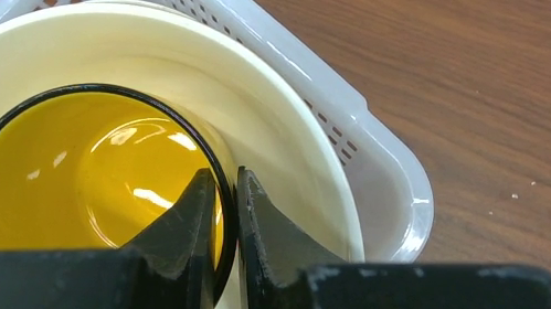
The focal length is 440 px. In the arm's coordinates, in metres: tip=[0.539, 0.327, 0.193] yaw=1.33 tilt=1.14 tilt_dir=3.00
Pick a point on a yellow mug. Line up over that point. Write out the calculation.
Yellow mug: pixel (85, 162)
Where the gripper would land: (226, 178)
Error right in the image ≈ -0.060 m
Error up in the image ≈ 0.009 m
Image right, in the arm's axes = (cos(yaw), sin(yaw)) = (cos(1.33), sin(1.33)) = (0.238, 0.971)
Image up, in the arm's axes = (-sin(yaw), cos(yaw)) = (-0.971, 0.238)
Move = error right × image right + error up × image up = -0.060 × (0.238, 0.971) + 0.009 × (-0.971, 0.238) = (-0.023, -0.056) m
New position = tip + move = (0.539, 0.327) + (-0.023, -0.056) = (0.516, 0.271) m
Length of the move = √((-0.023)² + (-0.056)²) = 0.061 m
Lined up to begin with (within 0.02 m)? 0.061 ≥ 0.02, so no
